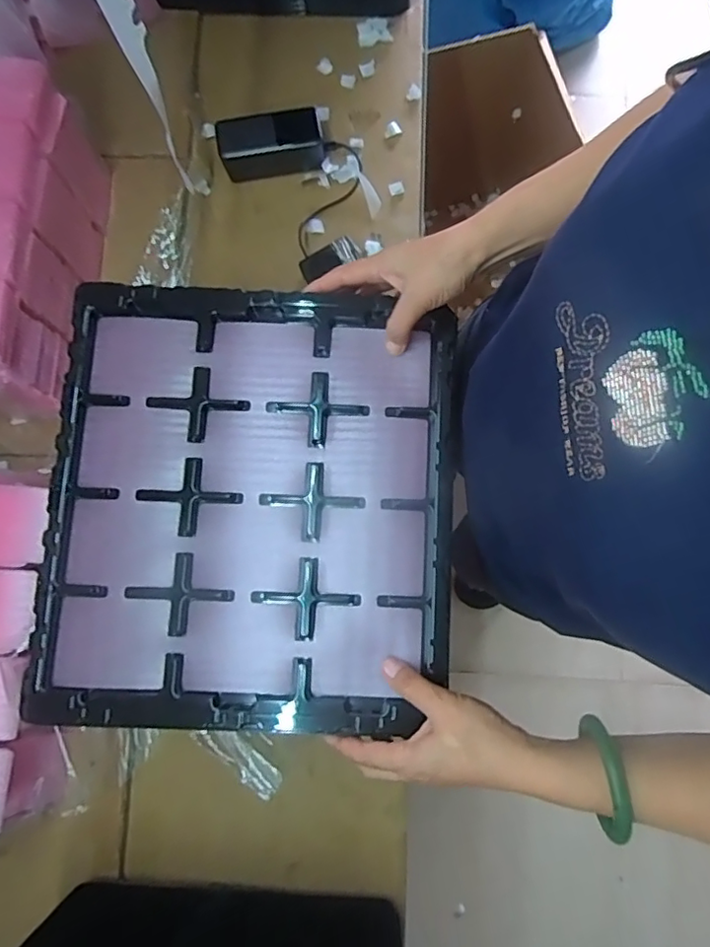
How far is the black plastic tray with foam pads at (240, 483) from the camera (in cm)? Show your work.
Opposite edges: (237, 290), (237, 731)
True span ≈ 37.0 cm
Apparent span = 731 - 290 = 441 px
Focal length ≈ 570 px
Distance = focal length × true span / apparent span = 570 × 37.0 / 441 = 47.8 cm
